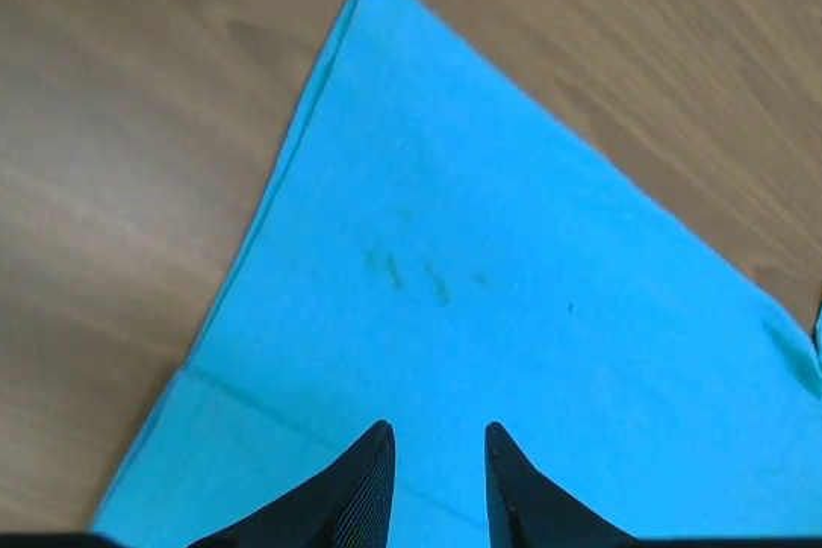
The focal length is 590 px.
[request] distance gripper fingertips→the turquoise cloth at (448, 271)? Measure in centimeters. Tell me briefly.
[reply] Distance from the fingertips to the turquoise cloth: 15.4 cm.
